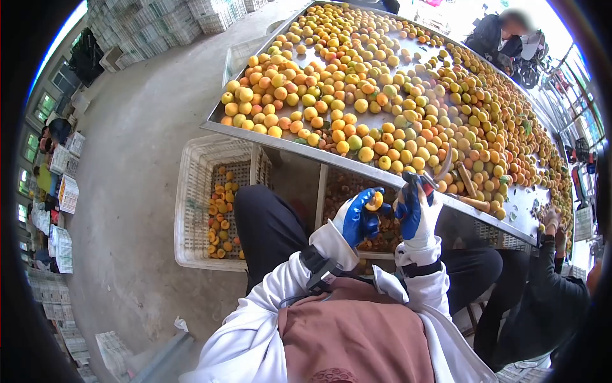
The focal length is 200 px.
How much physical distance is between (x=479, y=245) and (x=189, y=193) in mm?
1373

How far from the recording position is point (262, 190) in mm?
425

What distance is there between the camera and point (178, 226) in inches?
24.57

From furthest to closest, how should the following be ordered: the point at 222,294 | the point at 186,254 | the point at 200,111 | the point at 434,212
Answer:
the point at 200,111, the point at 222,294, the point at 186,254, the point at 434,212

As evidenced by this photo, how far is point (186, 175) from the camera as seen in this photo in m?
0.696

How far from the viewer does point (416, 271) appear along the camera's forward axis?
1.034 ft

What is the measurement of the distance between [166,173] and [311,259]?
1.084 metres

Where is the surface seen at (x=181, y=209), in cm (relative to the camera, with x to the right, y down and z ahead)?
(-53.0, 7.1, 65.0)

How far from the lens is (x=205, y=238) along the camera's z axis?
807 millimetres

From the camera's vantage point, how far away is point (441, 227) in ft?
3.216

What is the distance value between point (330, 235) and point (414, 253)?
0.539 feet

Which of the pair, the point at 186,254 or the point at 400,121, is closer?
the point at 400,121

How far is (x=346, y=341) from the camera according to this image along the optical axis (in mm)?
203

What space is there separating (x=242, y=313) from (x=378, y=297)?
0.907 ft

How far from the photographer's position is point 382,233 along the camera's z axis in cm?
70.1

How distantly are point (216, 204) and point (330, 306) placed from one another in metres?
0.798

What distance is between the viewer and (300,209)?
2.984 feet

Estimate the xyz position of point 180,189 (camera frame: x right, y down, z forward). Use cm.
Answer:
(-53.6, -0.5, 65.7)

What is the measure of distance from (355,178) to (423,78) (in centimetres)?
54.7

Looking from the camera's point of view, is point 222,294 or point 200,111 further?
point 200,111

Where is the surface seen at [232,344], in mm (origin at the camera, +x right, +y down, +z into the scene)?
(-113, 215, 192)

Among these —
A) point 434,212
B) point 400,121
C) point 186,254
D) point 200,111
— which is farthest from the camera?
point 200,111

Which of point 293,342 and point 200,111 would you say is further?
point 200,111
